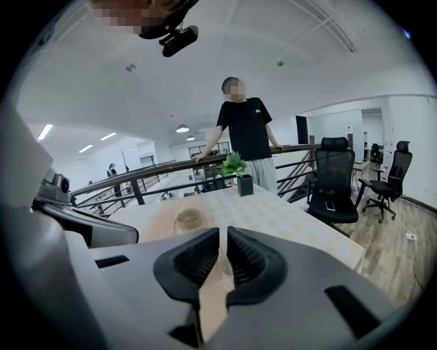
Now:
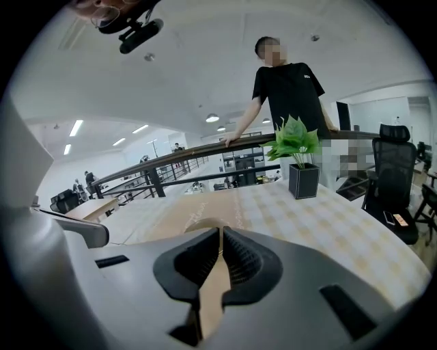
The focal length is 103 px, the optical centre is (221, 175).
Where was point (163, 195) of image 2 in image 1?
[143, 203]
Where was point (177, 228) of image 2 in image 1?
[169, 220]
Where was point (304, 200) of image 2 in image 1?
[245, 197]
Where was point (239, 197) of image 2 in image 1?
[207, 200]
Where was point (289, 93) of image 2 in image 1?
[241, 125]
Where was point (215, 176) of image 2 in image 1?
[186, 185]
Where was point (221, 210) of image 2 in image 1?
[195, 207]
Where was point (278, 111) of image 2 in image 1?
[234, 138]
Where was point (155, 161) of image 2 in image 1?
[137, 174]
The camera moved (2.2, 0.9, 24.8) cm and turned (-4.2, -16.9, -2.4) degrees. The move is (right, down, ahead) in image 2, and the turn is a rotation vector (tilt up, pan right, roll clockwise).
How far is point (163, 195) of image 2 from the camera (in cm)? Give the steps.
Match in image 1: (143, 203)
Lens distortion: too large to triangulate
Estimated depth ≈ 88.7 cm
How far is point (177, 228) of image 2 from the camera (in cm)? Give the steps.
Match in image 1: (169, 220)
Lens distortion: too large to triangulate
Estimated depth ≈ 31.3 cm
